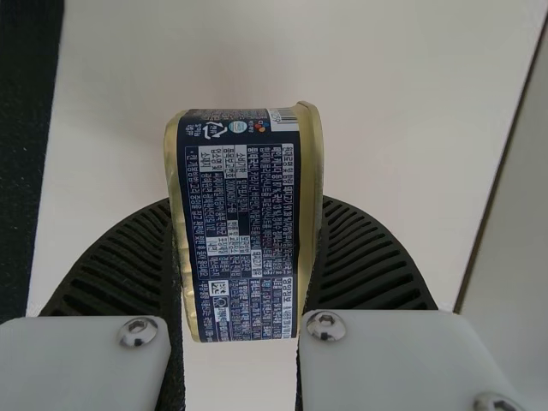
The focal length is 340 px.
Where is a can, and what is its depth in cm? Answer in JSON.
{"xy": [244, 169], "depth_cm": 9.8}
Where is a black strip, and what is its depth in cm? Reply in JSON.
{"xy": [29, 21], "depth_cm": 15.4}
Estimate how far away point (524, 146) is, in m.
0.246
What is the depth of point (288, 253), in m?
0.108
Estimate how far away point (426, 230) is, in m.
0.257
